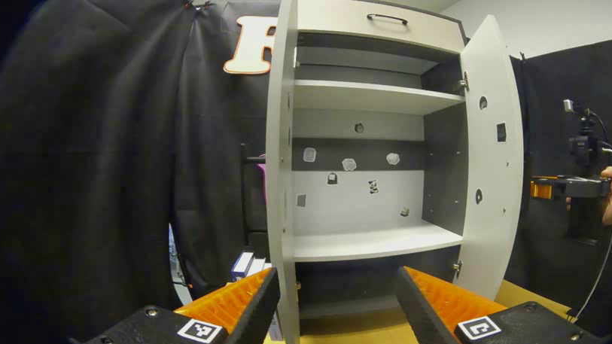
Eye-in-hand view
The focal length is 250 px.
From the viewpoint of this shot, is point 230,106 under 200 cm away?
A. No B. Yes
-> B
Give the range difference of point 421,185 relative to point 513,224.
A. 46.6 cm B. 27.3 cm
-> A
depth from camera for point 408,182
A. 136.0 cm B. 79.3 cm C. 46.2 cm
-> B
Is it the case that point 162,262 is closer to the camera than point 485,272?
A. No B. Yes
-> A
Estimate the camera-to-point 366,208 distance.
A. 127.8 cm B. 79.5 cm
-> B
